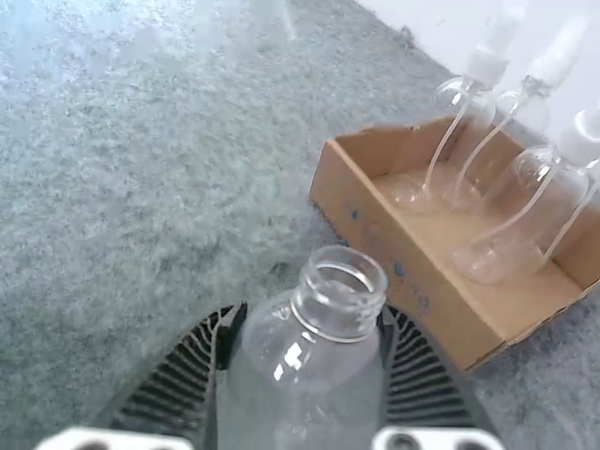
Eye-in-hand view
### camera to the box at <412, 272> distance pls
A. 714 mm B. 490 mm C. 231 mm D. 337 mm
C

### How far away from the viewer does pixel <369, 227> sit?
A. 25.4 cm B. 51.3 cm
A

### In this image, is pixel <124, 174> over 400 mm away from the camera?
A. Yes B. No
B

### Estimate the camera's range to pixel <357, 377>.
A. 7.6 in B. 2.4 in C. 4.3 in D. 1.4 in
C

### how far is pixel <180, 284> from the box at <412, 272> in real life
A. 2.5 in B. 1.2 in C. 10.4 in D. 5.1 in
D

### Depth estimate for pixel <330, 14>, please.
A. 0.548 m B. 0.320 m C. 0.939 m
A

